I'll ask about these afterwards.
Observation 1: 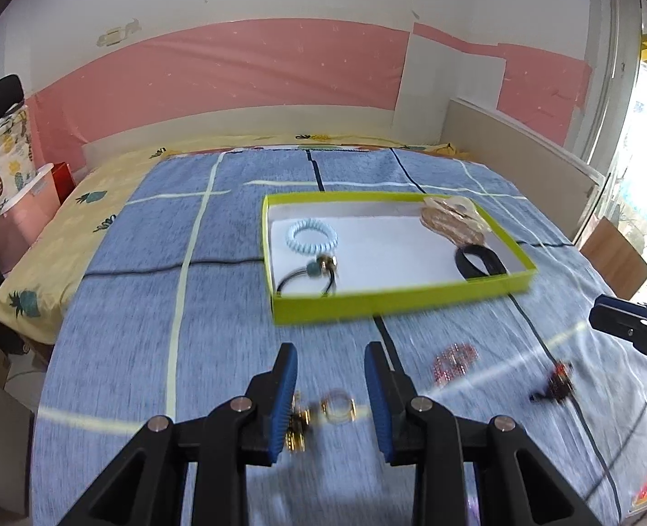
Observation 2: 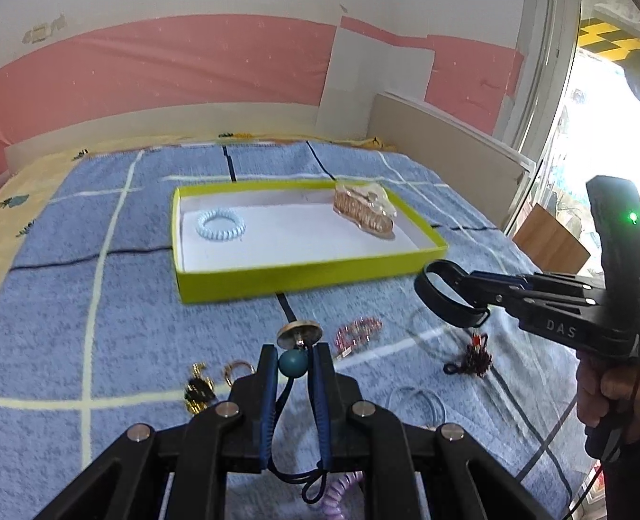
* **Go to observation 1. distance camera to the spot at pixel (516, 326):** 0.223 m.
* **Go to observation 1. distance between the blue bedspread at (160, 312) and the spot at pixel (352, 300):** 0.158 m.
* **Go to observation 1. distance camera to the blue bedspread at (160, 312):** 0.204 m.
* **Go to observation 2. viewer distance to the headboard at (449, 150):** 1.040 m.
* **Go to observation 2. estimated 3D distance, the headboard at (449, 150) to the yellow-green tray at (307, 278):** 1.067 m.
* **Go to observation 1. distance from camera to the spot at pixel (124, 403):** 0.141 m.
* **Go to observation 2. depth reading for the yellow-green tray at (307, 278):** 0.242 m.
